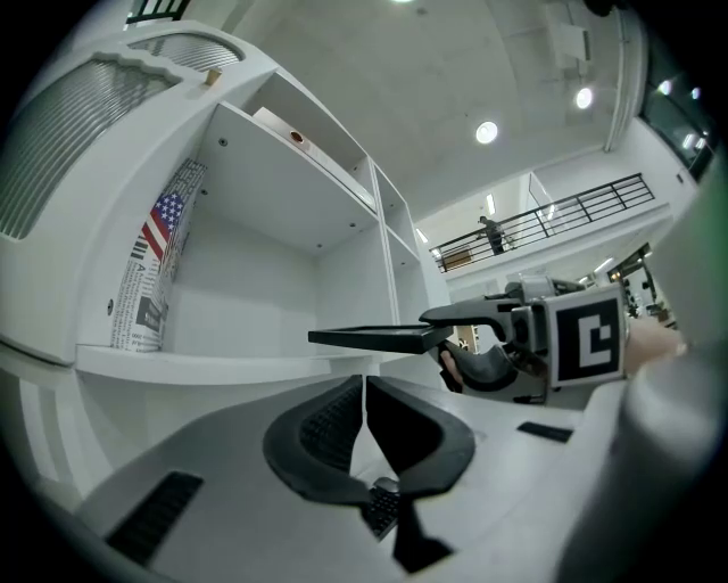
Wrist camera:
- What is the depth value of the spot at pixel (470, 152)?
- 317.9 cm
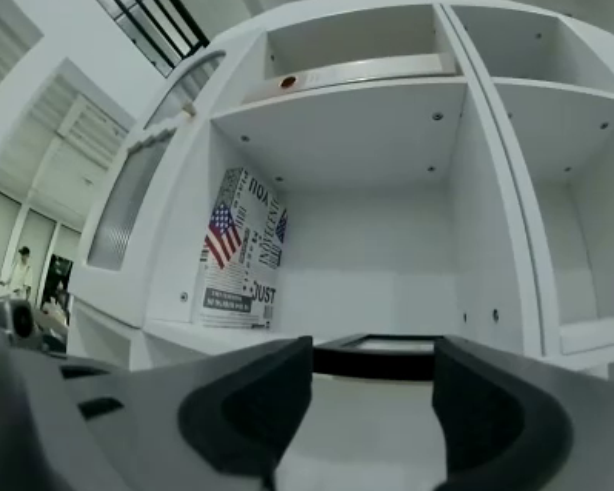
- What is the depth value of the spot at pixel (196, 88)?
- 42.7 cm
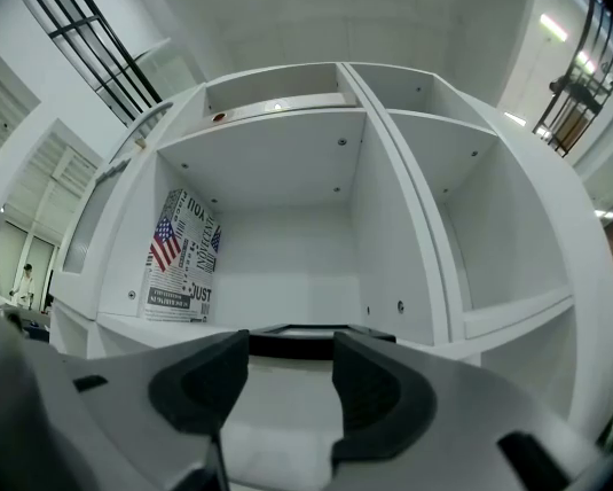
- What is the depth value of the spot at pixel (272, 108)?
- 24.3 cm
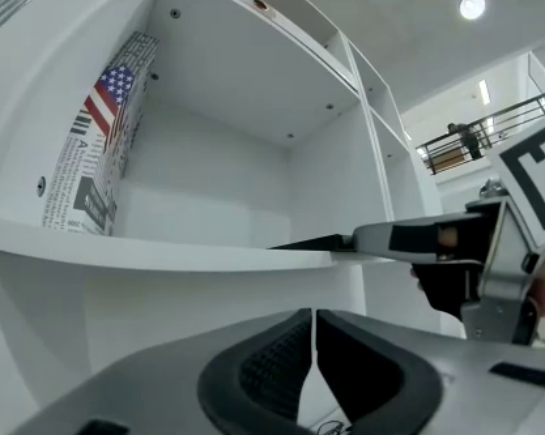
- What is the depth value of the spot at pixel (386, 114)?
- 57.6 cm
